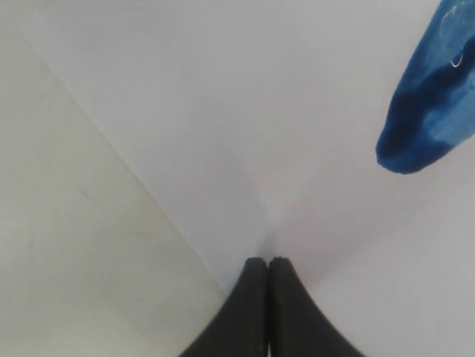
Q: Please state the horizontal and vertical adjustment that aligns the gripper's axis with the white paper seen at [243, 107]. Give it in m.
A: left 0.007m, then up 0.050m
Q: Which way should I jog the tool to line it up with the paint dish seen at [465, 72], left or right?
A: right
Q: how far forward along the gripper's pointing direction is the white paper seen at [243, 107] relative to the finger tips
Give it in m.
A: 0.020m
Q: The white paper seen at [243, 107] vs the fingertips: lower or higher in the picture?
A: higher
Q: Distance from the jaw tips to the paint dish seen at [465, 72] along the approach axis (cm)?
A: 5.3cm
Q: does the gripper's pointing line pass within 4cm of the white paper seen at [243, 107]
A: no
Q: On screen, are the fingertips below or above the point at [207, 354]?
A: above
